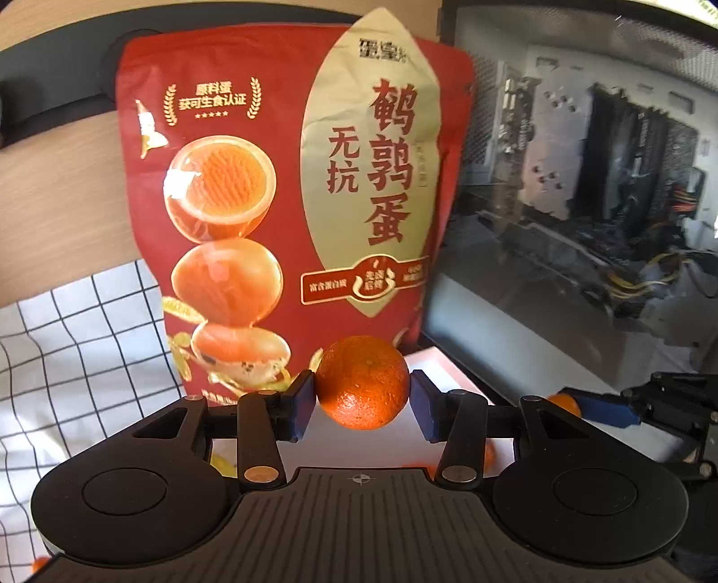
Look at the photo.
Q: Of the surface at (400, 298) and the surface at (578, 419), which has the smaller depth?
A: The surface at (578, 419).
Q: Give me the direct distance from the surface at (303, 346) to the surface at (578, 419).
A: Around 22.6 cm.
Q: For the surface at (530, 262) and the surface at (251, 327), which is farther from the camera?
A: The surface at (530, 262).
Q: So how far away from us is the surface at (303, 346) in this picture?
A: Around 27.3 cm.
Q: Let me know the depth of the surface at (520, 268).
A: Around 34.8 cm.
Q: Estimate how far from the lens the surface at (158, 316) is.
A: Around 29.7 cm.
Q: What's the straight distance from the surface at (251, 327) over to the surface at (400, 298)?
A: Around 12.9 cm.
